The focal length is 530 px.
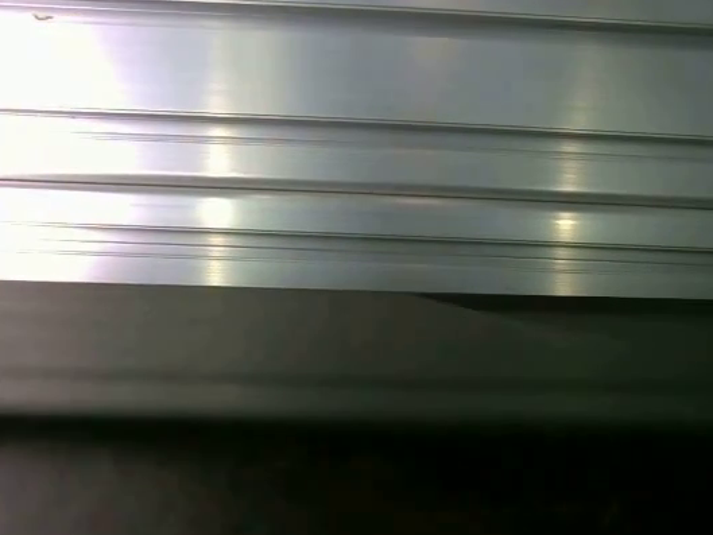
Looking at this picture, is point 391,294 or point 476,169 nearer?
point 476,169

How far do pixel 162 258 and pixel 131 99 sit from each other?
0.061 m

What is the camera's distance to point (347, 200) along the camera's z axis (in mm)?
191

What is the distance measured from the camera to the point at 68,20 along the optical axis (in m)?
0.189

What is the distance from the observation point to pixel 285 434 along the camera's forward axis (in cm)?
18.2

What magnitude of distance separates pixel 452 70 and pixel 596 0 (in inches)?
2.17

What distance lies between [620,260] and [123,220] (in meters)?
0.185

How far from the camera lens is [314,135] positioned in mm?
201

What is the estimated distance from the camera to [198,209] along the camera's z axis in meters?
0.194

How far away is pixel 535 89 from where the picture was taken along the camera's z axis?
0.665 feet

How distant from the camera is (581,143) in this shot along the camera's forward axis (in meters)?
0.182

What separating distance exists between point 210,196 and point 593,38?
6.04 inches

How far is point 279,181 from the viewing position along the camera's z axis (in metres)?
0.189

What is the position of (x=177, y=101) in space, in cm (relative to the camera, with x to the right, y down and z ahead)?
(-6.7, -6.2, 20.4)

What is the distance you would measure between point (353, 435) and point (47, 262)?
0.432ft

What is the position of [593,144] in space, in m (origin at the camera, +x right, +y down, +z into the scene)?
(0.082, -0.042, 0.182)

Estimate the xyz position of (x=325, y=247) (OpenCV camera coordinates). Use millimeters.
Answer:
(-11, -7, 198)

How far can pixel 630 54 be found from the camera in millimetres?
198

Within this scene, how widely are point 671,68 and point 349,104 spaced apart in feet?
0.405
